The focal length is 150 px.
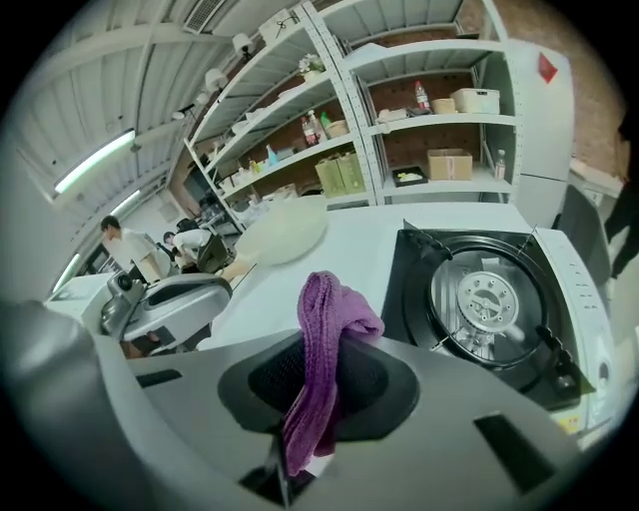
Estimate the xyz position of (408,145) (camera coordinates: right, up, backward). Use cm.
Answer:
(83.8, 104.7, -111.8)

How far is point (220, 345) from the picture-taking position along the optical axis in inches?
11.11

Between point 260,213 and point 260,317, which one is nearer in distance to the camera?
point 260,317

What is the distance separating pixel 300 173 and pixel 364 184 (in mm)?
1155

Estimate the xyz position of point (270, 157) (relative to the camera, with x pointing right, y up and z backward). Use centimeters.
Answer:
(-46.0, 91.0, -121.1)

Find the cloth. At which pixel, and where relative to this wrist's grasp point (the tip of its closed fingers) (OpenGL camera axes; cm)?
(324,350), offset (1.0, -0.7, 1.9)

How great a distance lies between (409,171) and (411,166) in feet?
1.28

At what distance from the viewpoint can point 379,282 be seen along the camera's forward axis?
0.26 metres

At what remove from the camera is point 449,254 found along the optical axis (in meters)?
0.14

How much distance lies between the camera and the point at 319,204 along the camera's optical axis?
18.86 inches

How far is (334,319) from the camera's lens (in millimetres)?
95

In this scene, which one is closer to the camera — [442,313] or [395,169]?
[442,313]

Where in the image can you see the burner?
[486,298]

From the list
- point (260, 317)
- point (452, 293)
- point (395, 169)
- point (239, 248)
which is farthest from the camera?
point (395, 169)

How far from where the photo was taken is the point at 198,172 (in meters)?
1.97

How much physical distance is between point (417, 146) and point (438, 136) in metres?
0.22

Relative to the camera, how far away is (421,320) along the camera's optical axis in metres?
0.12

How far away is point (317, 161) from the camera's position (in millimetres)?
1615

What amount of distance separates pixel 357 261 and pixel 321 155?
1672 millimetres
